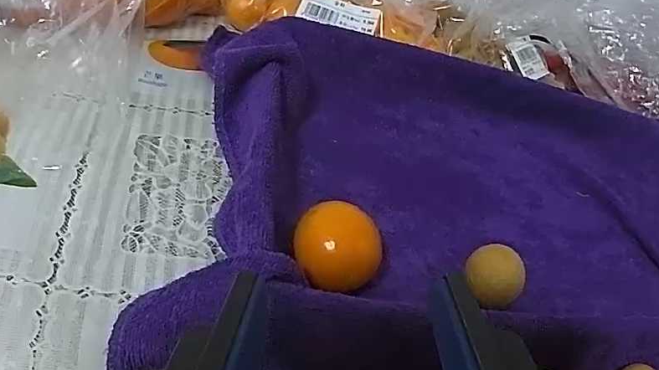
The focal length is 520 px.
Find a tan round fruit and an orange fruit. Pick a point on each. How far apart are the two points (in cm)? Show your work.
Tan round fruit: pixel (496, 275), depth: about 20.0 cm
Orange fruit: pixel (338, 245), depth: about 18.1 cm
Difference across the image: about 6.5 cm
Depth difference = 20.0 - 18.1 = 1.9 cm
Distance = sqrt(difference across the image^2 + depth difference^2) = sqrt(6.5^2 + 1.9^2) = 6.8 cm
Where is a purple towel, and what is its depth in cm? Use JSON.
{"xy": [459, 154], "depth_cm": 30.2}
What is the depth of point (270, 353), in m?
0.144
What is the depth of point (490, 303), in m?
0.201
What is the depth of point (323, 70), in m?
0.309
